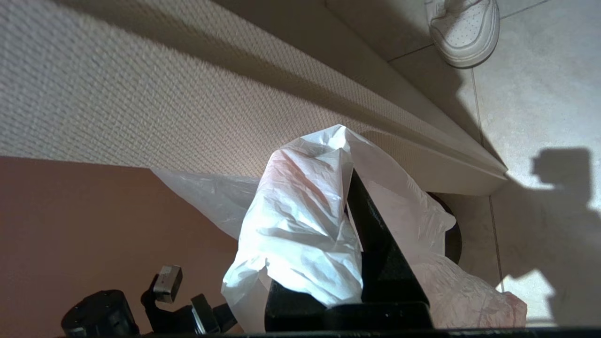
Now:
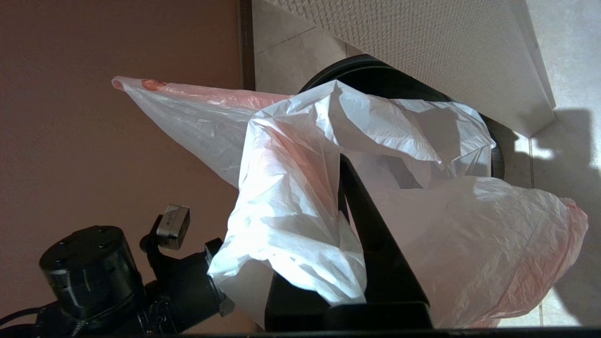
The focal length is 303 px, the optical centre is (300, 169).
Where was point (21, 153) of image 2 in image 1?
[27, 207]
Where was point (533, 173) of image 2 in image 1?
[495, 227]
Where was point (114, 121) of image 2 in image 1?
[116, 175]
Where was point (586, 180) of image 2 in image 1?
[538, 234]
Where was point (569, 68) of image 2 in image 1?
[515, 139]
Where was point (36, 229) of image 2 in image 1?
[31, 281]
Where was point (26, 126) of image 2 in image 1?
[35, 181]
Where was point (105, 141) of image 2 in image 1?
[106, 193]
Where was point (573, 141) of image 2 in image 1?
[524, 200]
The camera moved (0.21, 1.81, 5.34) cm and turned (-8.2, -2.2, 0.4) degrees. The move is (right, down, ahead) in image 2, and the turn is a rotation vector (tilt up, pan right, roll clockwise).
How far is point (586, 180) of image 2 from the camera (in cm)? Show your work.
Same point in image 1: (538, 234)
Lens distortion: small
Corrected for the turn = (538, 234) rotated by (8.2, 2.2, -0.4) degrees = (553, 189)
Parallax in x = 553 - 586 = -33 px
Pixels from centre = 553 - 300 = 253 px
Depth = (focal length × move right - pixels from centre × move ahead) / parallax = (303 × 0.21 - 253 × 5.34) / (-33) = (63.63 - 1351.02) / (-33) = -1287.39 / (-33) = 39.0 cm
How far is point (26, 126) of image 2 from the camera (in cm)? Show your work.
Same point in image 1: (35, 181)
Lens distortion: small
Corrected for the turn = (35, 181) rotated by (8.2, 2.2, -0.4) degrees = (54, 140)
Parallax in x = 54 - 26 = 28 px
Pixels from centre = 54 - 300 = -246 px
Depth = (focal length × move right - pixels from centre × move ahead) / parallax = (303 × 0.21 - (-246) × 5.34) / 28 = (63.63 - (-1313.64)) / 28 = 1377.27 / 28 = 49.2 cm
